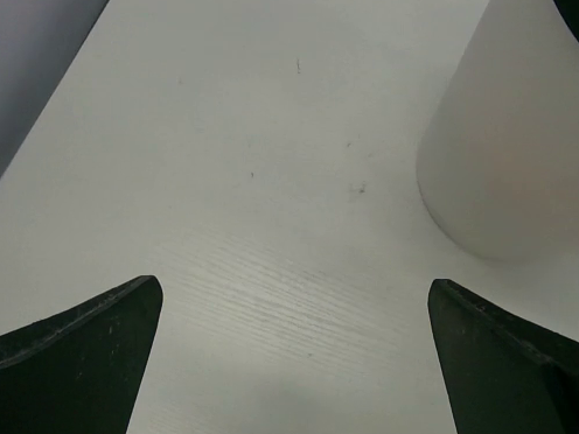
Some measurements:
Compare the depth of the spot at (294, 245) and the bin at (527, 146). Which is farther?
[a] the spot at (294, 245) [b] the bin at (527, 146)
[a]
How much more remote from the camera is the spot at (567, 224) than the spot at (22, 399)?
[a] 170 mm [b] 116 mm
[a]
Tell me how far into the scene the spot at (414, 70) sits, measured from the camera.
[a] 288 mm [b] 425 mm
[b]
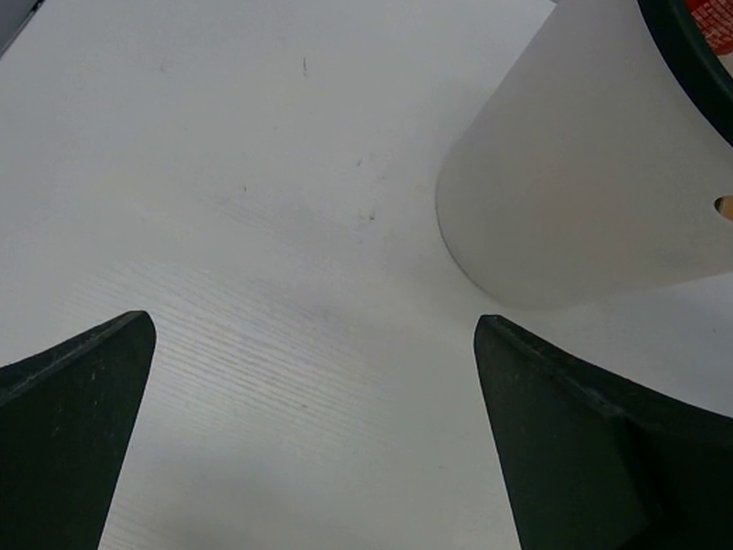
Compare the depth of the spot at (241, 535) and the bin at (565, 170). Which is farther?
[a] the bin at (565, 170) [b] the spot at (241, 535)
[b]
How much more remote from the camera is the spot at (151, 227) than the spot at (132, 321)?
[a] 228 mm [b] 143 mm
[a]
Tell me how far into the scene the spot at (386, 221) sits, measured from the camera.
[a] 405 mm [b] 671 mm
[a]
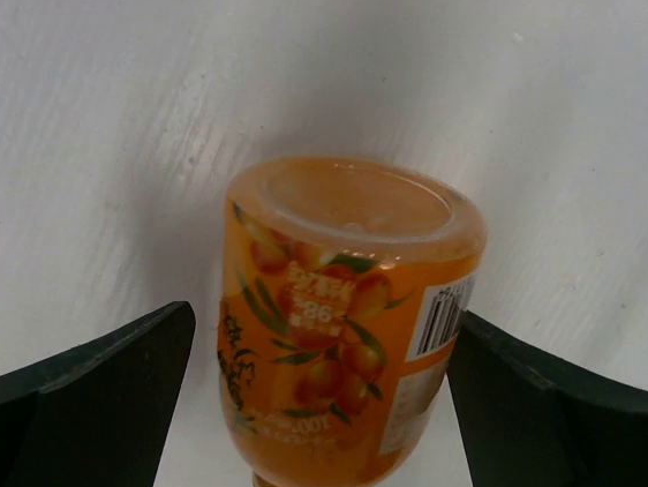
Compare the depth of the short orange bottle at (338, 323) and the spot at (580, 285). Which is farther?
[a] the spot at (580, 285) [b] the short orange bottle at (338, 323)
[a]
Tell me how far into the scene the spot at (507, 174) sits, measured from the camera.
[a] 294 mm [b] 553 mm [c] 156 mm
[c]
